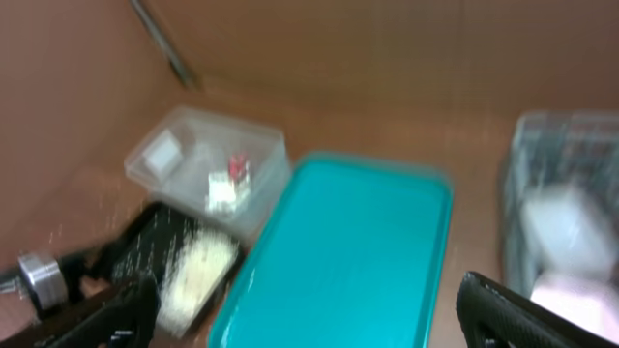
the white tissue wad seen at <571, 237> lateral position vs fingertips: 31.5 centimetres right
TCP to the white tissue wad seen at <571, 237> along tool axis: 23.7 centimetres
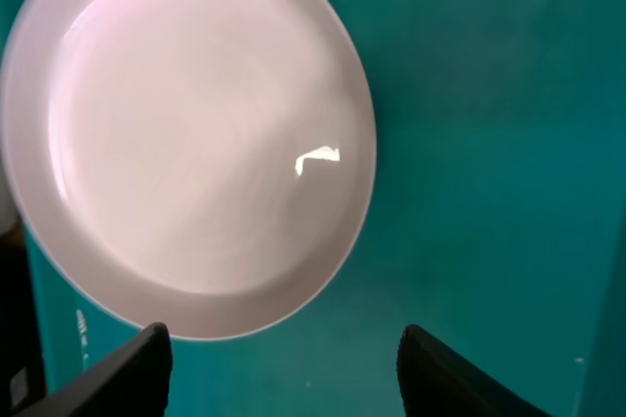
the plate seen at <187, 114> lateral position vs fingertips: 4.6 centimetres left
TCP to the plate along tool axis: 10.9 centimetres
